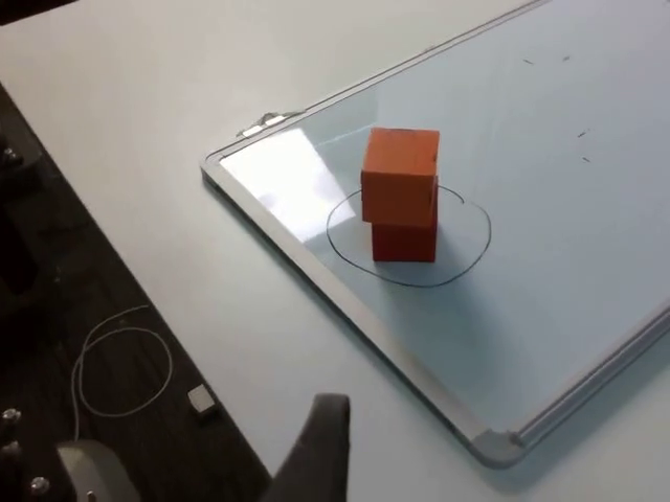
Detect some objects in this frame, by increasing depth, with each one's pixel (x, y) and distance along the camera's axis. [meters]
1. orange cube: [399, 179]; 0.437 m
2. orange cube: [391, 243]; 0.497 m
3. whiteboard: [549, 275]; 0.500 m

